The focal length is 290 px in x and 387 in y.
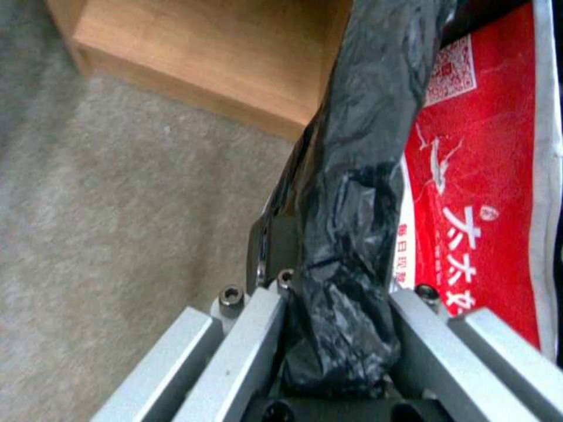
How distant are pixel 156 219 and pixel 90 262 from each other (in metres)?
0.10

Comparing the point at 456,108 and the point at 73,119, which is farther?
the point at 73,119

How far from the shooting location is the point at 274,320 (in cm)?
8.1

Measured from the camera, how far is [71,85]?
453 mm

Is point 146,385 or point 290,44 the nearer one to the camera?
point 146,385

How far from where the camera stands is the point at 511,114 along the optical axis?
0.15m

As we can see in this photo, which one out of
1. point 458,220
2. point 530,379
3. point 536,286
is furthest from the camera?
point 458,220

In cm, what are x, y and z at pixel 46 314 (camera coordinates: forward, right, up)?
(38.0, -31.5, -10.5)

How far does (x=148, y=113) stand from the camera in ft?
1.56

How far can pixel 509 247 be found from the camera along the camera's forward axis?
0.14 meters

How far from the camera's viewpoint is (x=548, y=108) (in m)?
0.14

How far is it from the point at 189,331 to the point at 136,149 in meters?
0.44

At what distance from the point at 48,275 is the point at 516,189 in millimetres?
508

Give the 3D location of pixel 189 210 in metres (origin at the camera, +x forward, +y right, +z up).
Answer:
(0.459, -0.146, 0.000)

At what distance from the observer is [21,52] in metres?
0.44

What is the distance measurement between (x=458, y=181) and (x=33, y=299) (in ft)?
1.62

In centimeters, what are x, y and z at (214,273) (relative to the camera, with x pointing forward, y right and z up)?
(44.9, -10.3, -7.4)

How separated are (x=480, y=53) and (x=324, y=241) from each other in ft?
0.50

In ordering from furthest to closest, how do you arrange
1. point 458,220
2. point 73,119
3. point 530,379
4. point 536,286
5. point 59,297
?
point 73,119 → point 59,297 → point 458,220 → point 536,286 → point 530,379

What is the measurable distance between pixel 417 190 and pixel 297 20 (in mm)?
417

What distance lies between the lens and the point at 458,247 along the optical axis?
15.5 cm

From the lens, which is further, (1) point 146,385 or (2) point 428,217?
(2) point 428,217

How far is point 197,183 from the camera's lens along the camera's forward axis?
47.2 centimetres
